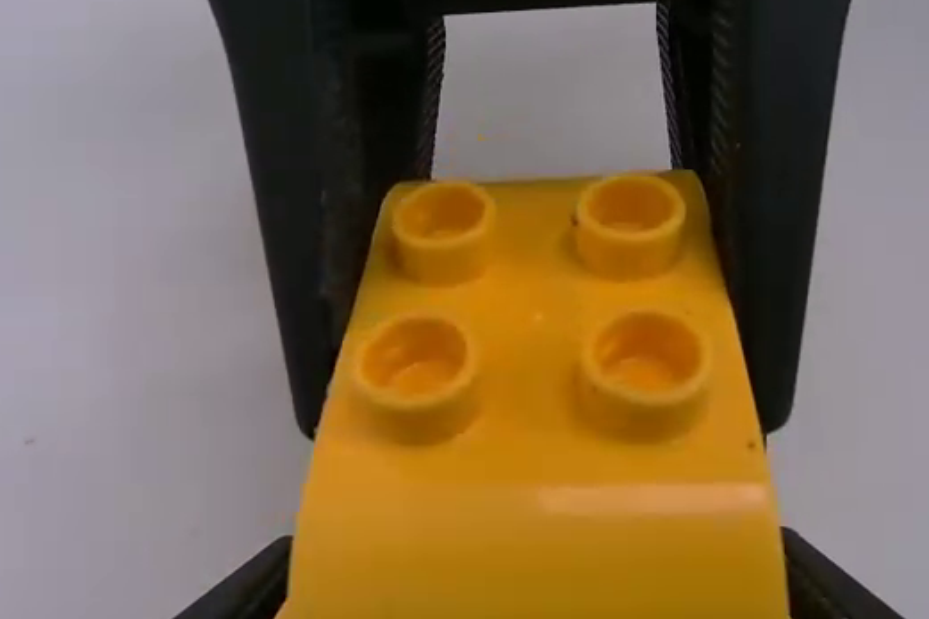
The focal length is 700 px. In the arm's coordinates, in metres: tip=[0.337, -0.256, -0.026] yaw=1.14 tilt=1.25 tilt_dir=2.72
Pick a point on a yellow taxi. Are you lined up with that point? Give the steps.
Yellow taxi: pixel (542, 600)
Going straight down, the gripper lands at: (532, 571)
Offset right in the picture ~ 0.002 m
Offset up in the picture ~ -0.022 m
Picture right, in the arm's axes = (cos(yaw), sin(yaw)) = (cos(1.14), sin(1.14)) = (0.418, 0.909)
Picture up, in the arm's axes = (-sin(yaw), cos(yaw)) = (-0.909, 0.418)
Move = offset right * picture right + offset up * picture up = 0.002 * (0.418, 0.909) + (-0.022) * (-0.909, 0.418) = (0.021, -0.007) m
New position = tip + move = (0.337, -0.256) + (0.021, -0.007) = (0.358, -0.263) m
Distance to move = sqrt(0.021**2 + (-0.007)**2) = 0.022 m
Lined up (within 0.02 m)? 0.022 >= 0.02, so no
